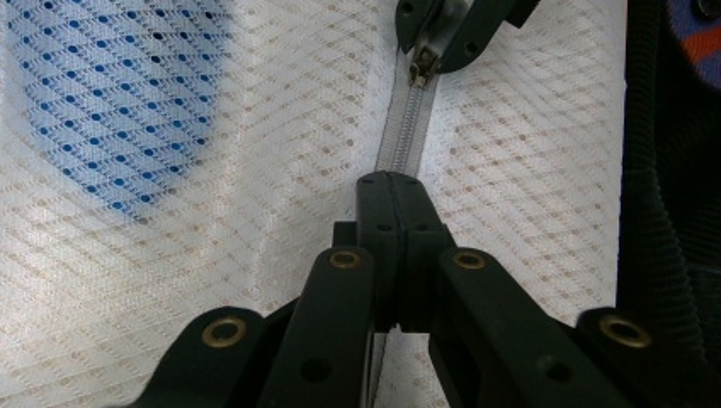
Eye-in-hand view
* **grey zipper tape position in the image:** (405, 128)
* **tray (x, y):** No tray visible.
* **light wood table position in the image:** Not in frame.
